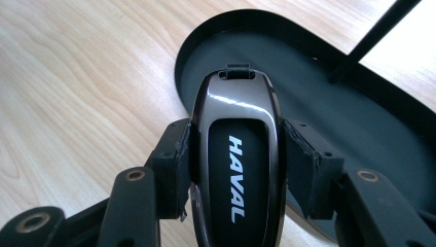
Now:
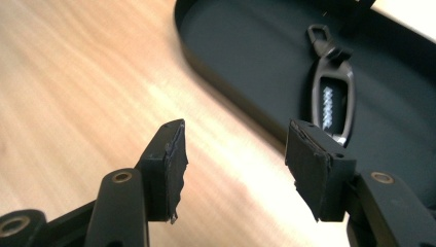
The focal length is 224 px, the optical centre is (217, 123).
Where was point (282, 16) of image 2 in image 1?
[275, 62]
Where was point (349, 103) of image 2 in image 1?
hidden
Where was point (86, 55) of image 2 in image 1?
[98, 109]
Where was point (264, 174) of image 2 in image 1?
hidden
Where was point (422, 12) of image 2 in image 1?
[408, 52]
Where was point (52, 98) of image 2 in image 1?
[72, 154]
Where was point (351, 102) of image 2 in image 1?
hidden
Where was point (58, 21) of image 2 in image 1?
[69, 75]
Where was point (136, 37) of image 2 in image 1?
[141, 90]
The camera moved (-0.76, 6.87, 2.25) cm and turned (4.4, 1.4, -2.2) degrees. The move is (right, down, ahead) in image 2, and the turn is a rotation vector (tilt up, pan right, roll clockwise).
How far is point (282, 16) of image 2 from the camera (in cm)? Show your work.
Match in image 1: (275, 62)
Lens distortion: small
Without the rotation = (275, 62) rotated by (-4.4, -1.4, 2.2) degrees = (270, 83)
Parallax in y = 83 - 16 = 67 px
Pixels from centre = 83 - 123 = -40 px
Depth = (focal length * move down - pixels from centre * move ahead) / parallax = (224 * 6.87 - (-40) * 2.25) / 67 = (1538.88 - (-90)) / 67 = 1628.88 / 67 = 24.3 cm
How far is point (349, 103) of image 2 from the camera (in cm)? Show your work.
Match in image 1: hidden, so can't triangulate
Estimated depth ≈ 18.6 cm
